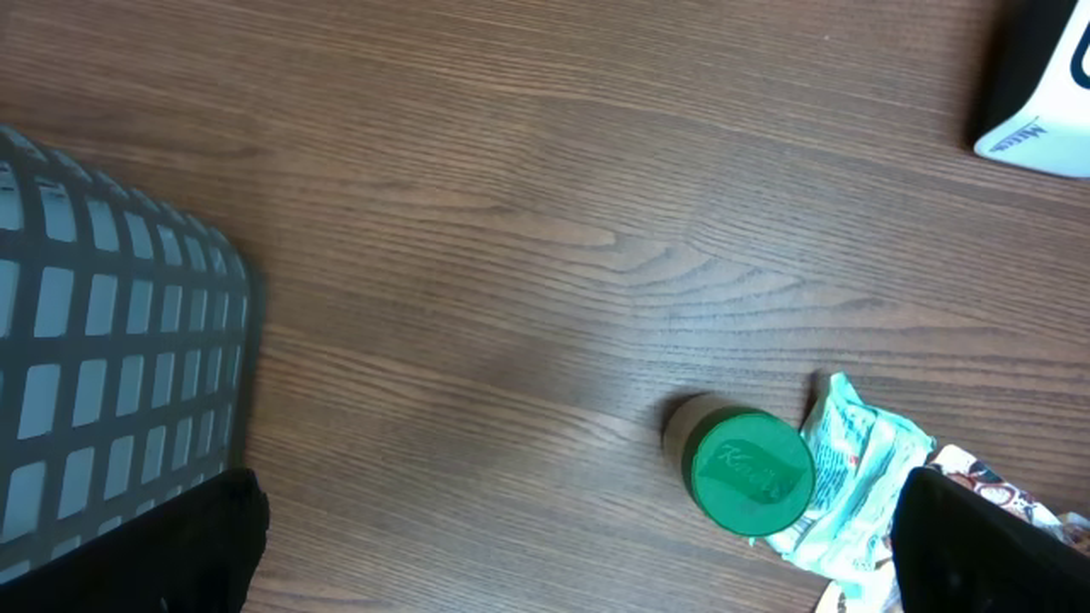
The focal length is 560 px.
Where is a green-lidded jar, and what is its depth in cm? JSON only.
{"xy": [740, 457], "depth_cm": 29.3}
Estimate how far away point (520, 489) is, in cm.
37.8
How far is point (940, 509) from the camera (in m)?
0.083
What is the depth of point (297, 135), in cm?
39.4
